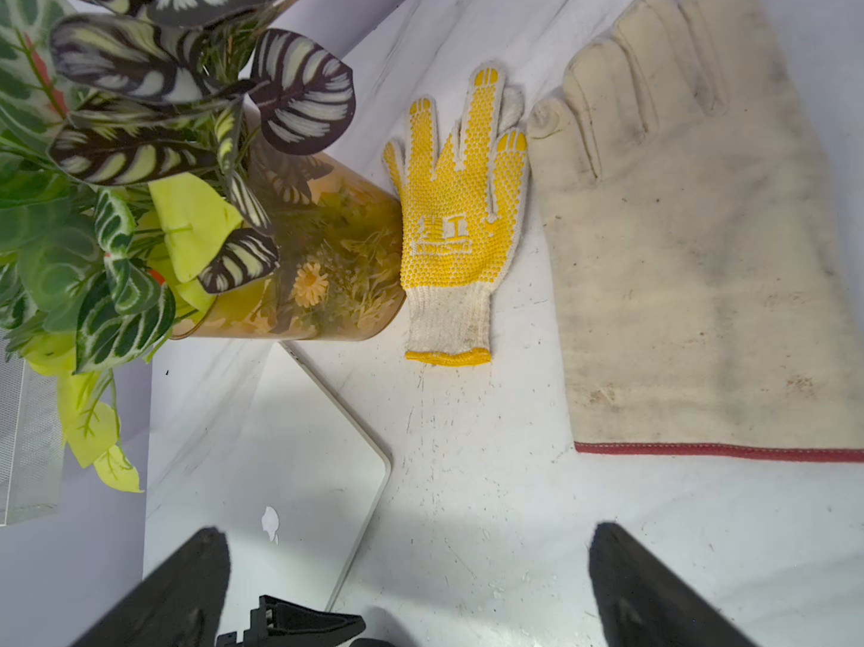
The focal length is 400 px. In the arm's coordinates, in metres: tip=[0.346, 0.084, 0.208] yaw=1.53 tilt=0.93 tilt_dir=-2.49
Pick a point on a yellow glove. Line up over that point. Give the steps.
Yellow glove: pixel (464, 193)
Spot straight below the gripper: (615, 465)
Offset right in the picture: about -0.089 m
Offset up in the picture: about 0.186 m
Picture right, in the arm's axes = (cos(yaw), sin(yaw)) = (cos(1.53), sin(1.53)) = (0.041, 0.999)
Picture up, in the arm's axes = (-sin(yaw), cos(yaw)) = (-0.999, 0.041)
Move = offset right * picture right + offset up * picture up = -0.089 * (0.041, 0.999) + 0.186 * (-0.999, 0.041) = (-0.189, -0.081) m
Goal = tip + move = (0.346, 0.084) + (-0.189, -0.081) = (0.157, 0.003) m
Distance to move = sqrt((-0.189)^2 + (-0.081)^2) = 0.206 m
Lined up before moving (within 0.02 m)? 0.206 >= 0.02, so no
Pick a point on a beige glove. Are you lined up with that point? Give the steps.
Beige glove: pixel (714, 352)
Spot straight below the gripper: (615, 465)
Offset right in the picture: about 0.056 m
Offset up in the picture: about 0.057 m
Picture right, in the arm's axes = (cos(yaw), sin(yaw)) = (cos(1.53), sin(1.53)) = (0.041, 0.999)
Picture up, in the arm's axes = (-sin(yaw), cos(yaw)) = (-0.999, 0.041)
Move = offset right * picture right + offset up * picture up = 0.056 * (0.041, 0.999) + 0.057 * (-0.999, 0.041) = (-0.055, 0.058) m
Goal = tip + move = (0.346, 0.084) + (-0.055, 0.058) = (0.291, 0.142) m
Distance to move = sqrt((-0.055)^2 + 0.058^2) = 0.080 m
Lined up (within 0.02 m)? 0.080 >= 0.02, so no
